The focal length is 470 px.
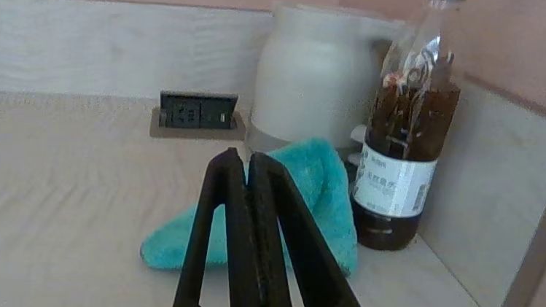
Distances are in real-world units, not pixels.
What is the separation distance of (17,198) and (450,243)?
414mm

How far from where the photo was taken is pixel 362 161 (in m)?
0.423

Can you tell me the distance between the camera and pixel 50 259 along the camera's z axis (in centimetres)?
36.5

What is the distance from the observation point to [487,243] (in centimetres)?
38.3

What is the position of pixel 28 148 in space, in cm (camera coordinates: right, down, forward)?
(-30.5, -0.7, 55.1)

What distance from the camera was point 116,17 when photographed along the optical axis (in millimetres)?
720

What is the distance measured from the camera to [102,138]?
0.606m

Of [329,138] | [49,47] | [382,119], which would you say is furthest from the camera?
[49,47]

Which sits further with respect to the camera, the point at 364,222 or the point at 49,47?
the point at 49,47

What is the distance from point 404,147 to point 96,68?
54.0 centimetres

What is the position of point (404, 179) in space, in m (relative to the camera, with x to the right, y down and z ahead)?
(0.107, 0.022, 0.402)

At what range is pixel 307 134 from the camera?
52.0cm

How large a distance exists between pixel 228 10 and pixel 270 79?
0.267 metres

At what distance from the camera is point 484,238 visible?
1.269 ft

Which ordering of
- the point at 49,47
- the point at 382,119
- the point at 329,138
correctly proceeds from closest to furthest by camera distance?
the point at 382,119 → the point at 329,138 → the point at 49,47

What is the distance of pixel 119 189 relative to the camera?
0.490m

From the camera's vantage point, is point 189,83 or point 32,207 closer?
point 32,207

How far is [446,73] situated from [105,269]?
12.16 inches

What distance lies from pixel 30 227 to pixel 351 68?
1.157 feet

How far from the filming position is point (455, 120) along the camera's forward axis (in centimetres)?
42.5

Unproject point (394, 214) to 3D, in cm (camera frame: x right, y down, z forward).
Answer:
(10.2, 5.3, 41.5)

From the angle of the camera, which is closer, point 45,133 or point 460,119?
point 460,119

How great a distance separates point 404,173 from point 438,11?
125 millimetres
